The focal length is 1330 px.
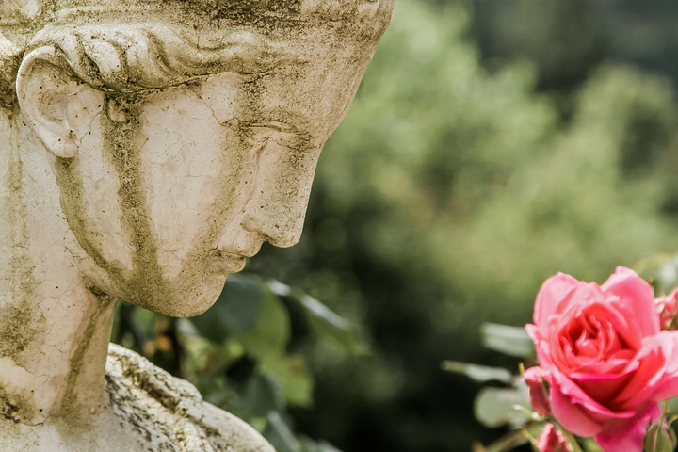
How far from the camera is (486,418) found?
6.84ft

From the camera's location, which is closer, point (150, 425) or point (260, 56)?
point (260, 56)

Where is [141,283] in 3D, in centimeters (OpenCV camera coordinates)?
(-19, 5, 126)

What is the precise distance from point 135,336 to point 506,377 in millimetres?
605

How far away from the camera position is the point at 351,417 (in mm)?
10808

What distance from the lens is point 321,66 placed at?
1.21 m

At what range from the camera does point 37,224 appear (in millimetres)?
1244

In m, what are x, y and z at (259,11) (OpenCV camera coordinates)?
(-0.07, -0.19, 1.18)

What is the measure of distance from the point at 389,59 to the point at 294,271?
11742mm

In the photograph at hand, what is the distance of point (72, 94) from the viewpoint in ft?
3.91

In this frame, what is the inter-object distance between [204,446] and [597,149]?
2577 centimetres

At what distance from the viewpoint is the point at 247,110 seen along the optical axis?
1.22 m

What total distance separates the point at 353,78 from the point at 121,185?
24cm

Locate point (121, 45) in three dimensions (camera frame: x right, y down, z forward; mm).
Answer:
(-192, -159, 1163)

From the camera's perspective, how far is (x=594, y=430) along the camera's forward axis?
1591 millimetres

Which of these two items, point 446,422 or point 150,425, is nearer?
point 150,425

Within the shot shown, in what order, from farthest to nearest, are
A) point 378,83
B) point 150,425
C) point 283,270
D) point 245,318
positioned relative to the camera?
1. point 378,83
2. point 283,270
3. point 245,318
4. point 150,425

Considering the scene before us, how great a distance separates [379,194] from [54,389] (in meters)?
11.9

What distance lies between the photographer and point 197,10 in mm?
1175

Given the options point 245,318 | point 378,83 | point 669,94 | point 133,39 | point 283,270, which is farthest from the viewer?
point 669,94

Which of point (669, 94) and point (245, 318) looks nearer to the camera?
point (245, 318)

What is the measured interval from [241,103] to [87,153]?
15 centimetres

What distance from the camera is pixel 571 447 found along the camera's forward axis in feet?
5.68
